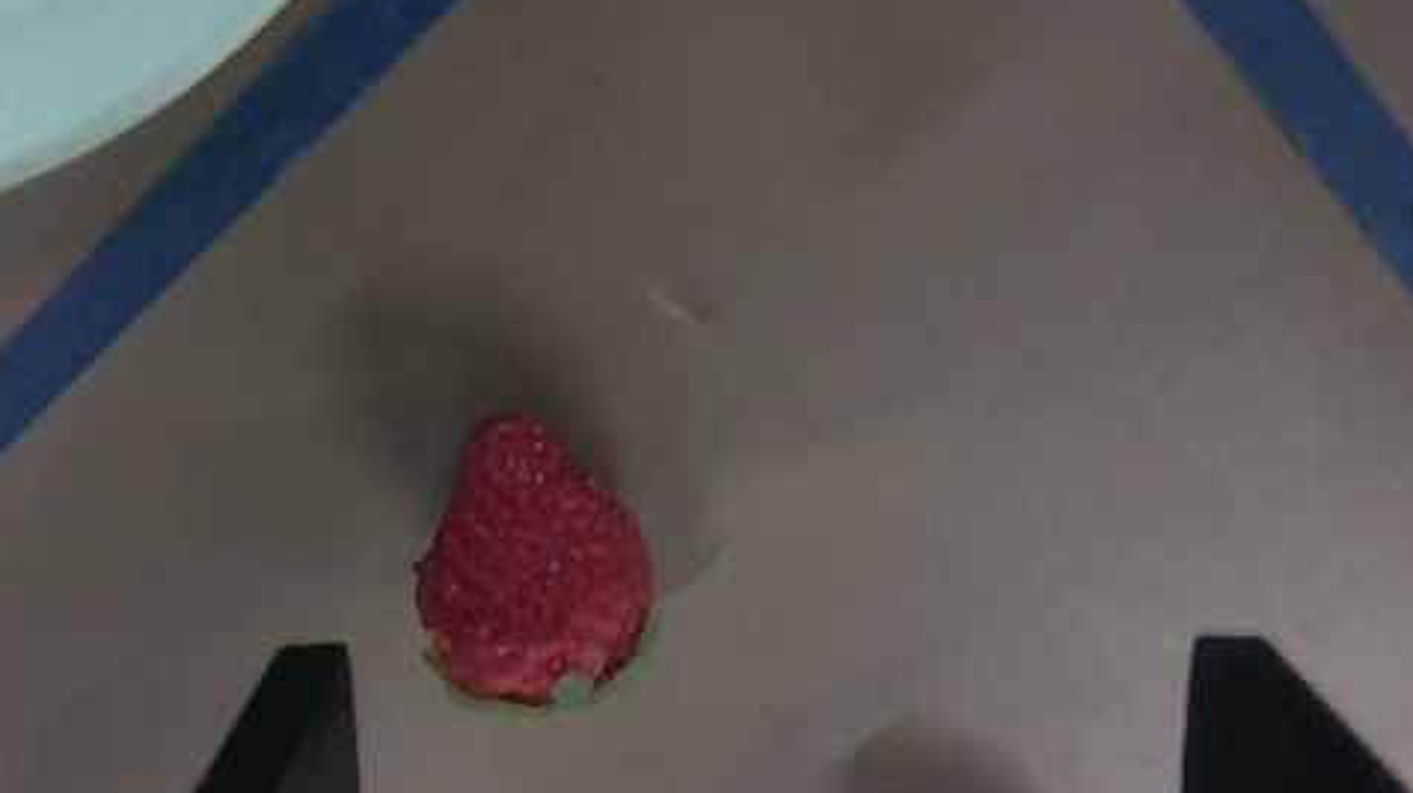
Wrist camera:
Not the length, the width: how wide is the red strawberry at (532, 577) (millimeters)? ~29 millimeters.
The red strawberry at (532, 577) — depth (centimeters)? ~16.9 centimeters.
